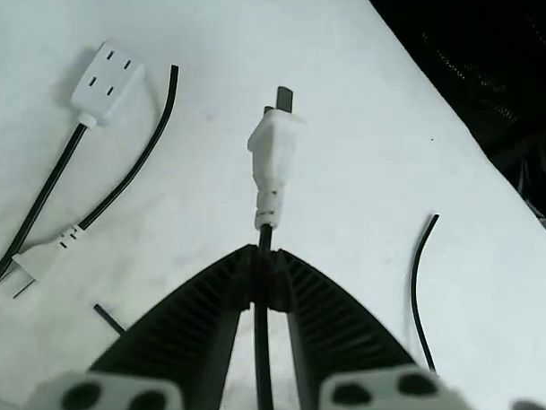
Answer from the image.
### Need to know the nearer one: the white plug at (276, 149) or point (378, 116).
The white plug at (276, 149)

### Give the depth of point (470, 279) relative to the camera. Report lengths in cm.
Approx. 32.8cm

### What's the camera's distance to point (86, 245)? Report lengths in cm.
Approx. 25.9cm

